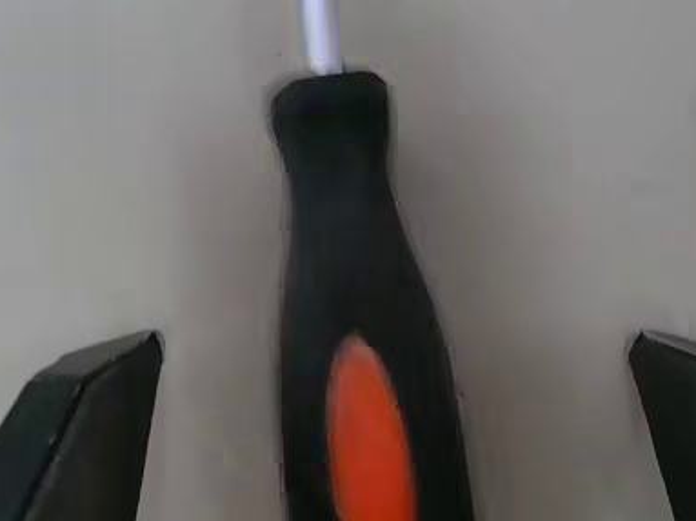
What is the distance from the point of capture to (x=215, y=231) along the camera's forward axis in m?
0.11

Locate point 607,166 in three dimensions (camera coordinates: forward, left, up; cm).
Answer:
(10.9, -3.9, 1.4)

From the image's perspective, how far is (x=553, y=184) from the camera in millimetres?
109

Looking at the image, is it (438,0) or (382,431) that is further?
(438,0)

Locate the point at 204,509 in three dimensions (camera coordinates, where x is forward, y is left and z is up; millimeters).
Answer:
(99, 20, -35)

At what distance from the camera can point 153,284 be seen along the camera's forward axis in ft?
0.36

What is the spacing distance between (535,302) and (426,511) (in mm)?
37

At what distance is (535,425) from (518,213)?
3.1 cm

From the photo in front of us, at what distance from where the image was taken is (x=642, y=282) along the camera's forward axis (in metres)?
0.10

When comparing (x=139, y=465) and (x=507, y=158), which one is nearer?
(x=139, y=465)

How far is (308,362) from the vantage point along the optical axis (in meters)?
0.09

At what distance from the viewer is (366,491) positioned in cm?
8.2

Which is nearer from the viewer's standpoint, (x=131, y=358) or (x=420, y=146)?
(x=131, y=358)

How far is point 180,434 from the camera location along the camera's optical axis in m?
0.10

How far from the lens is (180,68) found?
118 millimetres

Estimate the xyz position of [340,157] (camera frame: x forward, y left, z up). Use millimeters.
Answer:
(97, 1, 14)

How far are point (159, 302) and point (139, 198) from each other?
0.02m

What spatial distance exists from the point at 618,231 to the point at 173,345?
0.223 feet

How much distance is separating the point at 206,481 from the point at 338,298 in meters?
0.04

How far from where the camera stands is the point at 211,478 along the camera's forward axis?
10.0 cm

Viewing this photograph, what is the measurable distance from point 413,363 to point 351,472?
1.5 centimetres
